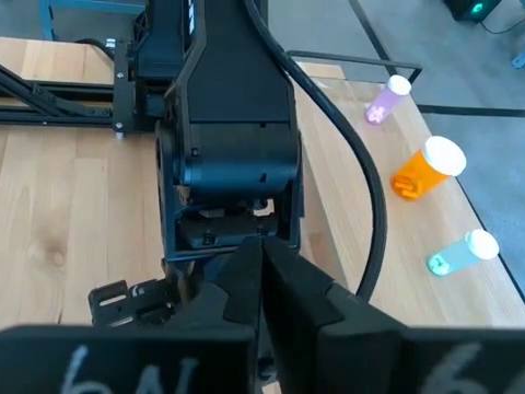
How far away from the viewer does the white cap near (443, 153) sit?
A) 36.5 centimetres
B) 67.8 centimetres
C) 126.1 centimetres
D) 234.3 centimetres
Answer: A) 36.5 centimetres
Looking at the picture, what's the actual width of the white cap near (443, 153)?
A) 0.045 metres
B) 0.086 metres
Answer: A) 0.045 metres
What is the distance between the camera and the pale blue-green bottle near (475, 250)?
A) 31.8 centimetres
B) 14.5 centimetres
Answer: A) 31.8 centimetres
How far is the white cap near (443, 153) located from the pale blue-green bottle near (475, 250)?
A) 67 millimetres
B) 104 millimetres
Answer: B) 104 millimetres
